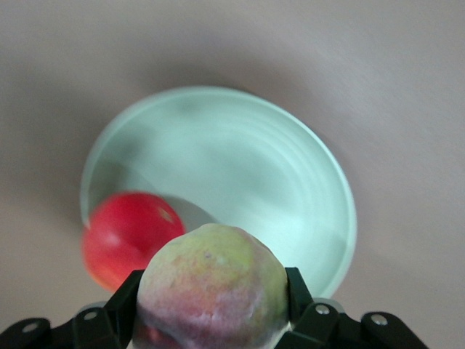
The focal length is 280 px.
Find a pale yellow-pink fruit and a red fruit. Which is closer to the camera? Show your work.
Pale yellow-pink fruit: pixel (213, 287), depth ≈ 11.2 cm
Red fruit: pixel (133, 225), depth ≈ 20.1 cm
Comparison: 11.2 < 20.1
Answer: pale yellow-pink fruit
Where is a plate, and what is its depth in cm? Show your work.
Position in the image: (231, 160)
Opposite edges: (98, 137), (355, 218)
Size in pixels = sqrt((355 - 98)^2 + (218 - 137)^2) = 269 px
True size ≈ 23.0 cm
Depth = focal length * true size / size in pixels = 280 * 23.0 / 269 = 23.9 cm
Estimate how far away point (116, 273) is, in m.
0.202
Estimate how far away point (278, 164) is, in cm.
22.8
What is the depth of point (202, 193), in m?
0.245
